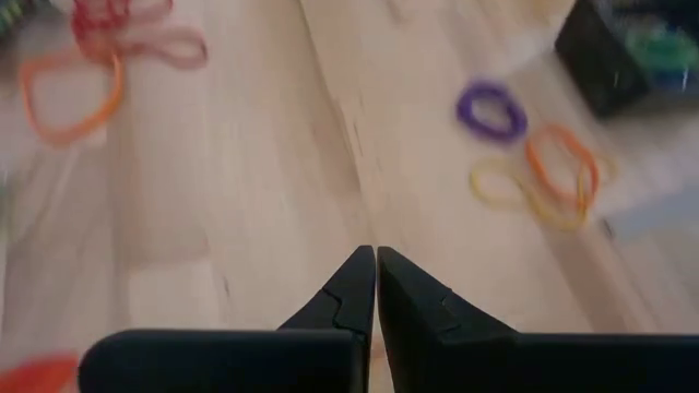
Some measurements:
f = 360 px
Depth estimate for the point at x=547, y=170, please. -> 25.4 cm
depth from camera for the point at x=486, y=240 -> 22.2 cm
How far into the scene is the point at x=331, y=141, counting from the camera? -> 23.1 cm
